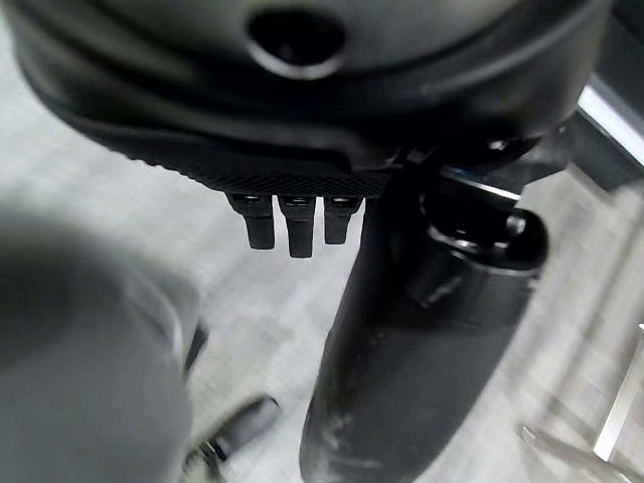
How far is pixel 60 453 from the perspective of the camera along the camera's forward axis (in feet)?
0.509

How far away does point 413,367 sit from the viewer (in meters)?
0.067

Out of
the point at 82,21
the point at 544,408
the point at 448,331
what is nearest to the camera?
the point at 82,21

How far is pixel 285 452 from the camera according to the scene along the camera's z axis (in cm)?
56.5

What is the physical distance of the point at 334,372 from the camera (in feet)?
0.258

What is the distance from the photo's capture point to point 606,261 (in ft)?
2.602

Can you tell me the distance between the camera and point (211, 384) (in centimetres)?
55.3

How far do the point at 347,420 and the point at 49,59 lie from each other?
0.302 feet

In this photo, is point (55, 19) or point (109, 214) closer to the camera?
point (55, 19)

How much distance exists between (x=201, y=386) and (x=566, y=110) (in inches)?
24.80

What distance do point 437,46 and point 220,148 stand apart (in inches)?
1.65

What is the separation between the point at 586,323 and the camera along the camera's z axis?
754 mm

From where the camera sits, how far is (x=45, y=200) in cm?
52.6

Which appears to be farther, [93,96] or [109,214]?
[109,214]

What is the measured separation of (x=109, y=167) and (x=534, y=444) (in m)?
1.046

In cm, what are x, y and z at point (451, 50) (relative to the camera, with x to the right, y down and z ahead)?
(1.6, -2.8, 4.3)

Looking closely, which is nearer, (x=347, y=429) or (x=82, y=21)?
(x=82, y=21)

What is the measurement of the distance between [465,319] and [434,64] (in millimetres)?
45

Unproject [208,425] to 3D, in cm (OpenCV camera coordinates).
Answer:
(-22.7, 30.5, 54.2)

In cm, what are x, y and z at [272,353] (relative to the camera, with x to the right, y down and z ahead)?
(-12.3, 19.2, 58.4)

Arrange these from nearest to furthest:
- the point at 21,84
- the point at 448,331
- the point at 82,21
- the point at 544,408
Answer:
the point at 82,21, the point at 448,331, the point at 21,84, the point at 544,408

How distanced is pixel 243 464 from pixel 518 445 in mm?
586

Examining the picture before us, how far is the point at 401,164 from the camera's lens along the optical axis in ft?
0.204
